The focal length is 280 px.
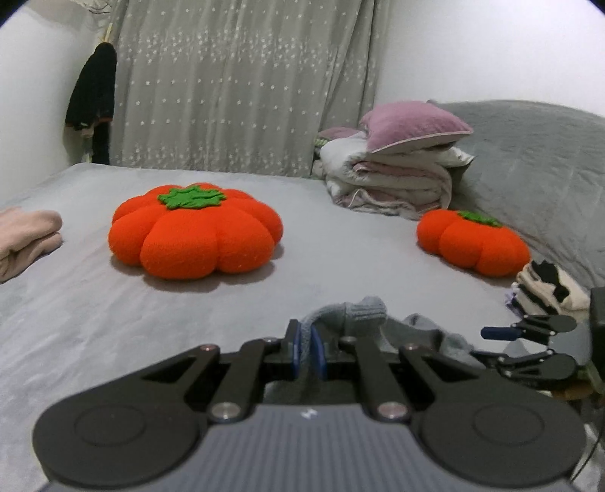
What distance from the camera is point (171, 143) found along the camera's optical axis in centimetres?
208.1

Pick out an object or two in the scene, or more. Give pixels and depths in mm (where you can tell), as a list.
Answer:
- pink folded garment [27, 235]
- grey headboard [548, 170]
- large orange pumpkin cushion [195, 231]: 459 mm
- purple pillow [413, 127]: 913 mm
- sweater [365, 309]

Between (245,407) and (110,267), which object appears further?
(110,267)

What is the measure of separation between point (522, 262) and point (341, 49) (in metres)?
2.38

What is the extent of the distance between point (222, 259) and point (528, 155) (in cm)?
115.4

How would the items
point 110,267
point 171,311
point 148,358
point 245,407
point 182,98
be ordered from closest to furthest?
point 245,407 → point 148,358 → point 171,311 → point 110,267 → point 182,98

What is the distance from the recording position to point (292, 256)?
631 mm

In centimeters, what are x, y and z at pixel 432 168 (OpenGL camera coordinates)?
(51.9, 38.4, -106.5)

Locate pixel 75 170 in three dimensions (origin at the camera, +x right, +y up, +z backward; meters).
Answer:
(-1.296, 0.494, -1.097)

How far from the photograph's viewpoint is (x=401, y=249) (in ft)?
2.58

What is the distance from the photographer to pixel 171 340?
0.34 m

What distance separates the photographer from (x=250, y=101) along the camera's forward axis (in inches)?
81.92

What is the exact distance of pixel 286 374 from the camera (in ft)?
0.32

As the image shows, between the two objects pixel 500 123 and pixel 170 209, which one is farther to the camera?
pixel 500 123

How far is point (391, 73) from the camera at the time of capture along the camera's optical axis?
2.03 metres

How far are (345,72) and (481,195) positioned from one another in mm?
1904

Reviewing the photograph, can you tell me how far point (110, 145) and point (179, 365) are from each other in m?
2.77

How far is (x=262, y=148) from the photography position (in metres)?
2.32
